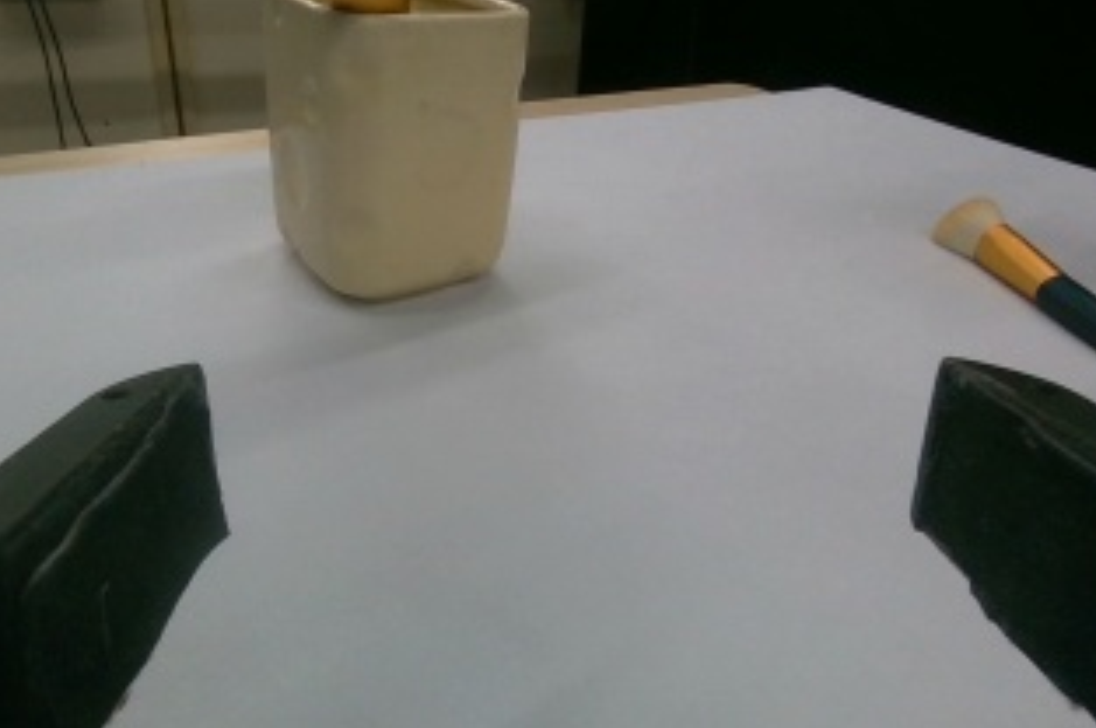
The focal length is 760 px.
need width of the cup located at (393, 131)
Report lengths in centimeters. 9.6 centimeters
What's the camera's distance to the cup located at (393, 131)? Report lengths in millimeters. 262 millimeters
